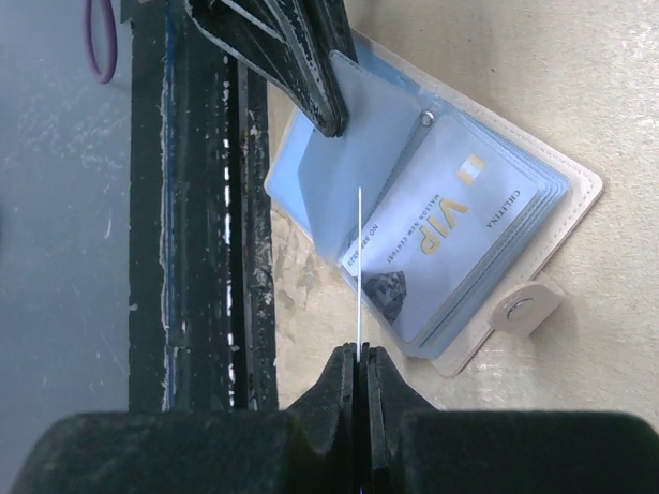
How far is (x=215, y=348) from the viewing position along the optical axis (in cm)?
30.3

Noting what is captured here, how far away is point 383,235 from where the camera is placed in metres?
0.215

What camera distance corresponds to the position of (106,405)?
0.375 metres

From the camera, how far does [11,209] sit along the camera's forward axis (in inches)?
20.79

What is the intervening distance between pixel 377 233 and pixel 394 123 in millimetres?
60

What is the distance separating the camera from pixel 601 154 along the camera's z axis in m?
0.170

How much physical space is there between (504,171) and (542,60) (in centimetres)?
5.1

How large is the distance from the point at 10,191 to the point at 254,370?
0.415 m

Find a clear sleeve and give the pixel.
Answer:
(367, 140)

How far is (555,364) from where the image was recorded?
17.5 cm

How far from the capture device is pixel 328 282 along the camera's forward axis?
0.252 metres

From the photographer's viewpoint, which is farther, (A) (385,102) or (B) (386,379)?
(A) (385,102)

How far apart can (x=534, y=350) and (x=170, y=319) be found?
243 mm

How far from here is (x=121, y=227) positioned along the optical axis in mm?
378

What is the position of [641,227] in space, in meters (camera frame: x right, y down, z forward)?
(0.114, -0.007, 0.160)

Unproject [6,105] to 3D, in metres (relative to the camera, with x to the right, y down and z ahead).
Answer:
(-0.368, -0.162, 0.562)

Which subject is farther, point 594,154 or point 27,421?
point 27,421
